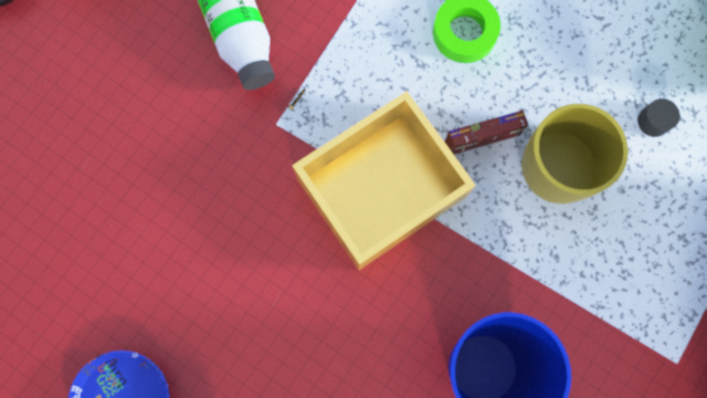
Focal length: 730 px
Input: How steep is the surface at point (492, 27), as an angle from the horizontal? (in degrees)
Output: Approximately 0°
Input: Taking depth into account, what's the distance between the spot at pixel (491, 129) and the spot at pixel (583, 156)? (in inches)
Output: Approximately 4 inches
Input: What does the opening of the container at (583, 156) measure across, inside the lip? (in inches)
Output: Approximately 3 inches
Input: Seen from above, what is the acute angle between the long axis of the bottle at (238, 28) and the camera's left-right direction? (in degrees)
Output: Approximately 67°
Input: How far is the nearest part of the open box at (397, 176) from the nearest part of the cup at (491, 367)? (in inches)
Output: Approximately 4 inches
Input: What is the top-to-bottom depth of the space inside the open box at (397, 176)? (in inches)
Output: Approximately 2 inches
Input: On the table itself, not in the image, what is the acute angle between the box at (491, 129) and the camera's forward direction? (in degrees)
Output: Approximately 73°
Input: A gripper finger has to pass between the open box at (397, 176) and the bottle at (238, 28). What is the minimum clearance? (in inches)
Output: Approximately 3 inches
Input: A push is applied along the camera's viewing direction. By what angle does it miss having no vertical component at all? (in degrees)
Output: Approximately 79°
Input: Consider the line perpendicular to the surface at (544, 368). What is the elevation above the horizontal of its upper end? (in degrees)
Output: Approximately 7°
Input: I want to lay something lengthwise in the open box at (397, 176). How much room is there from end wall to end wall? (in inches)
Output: Approximately 4 inches
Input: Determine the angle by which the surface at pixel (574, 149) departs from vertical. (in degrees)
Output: Approximately 90°
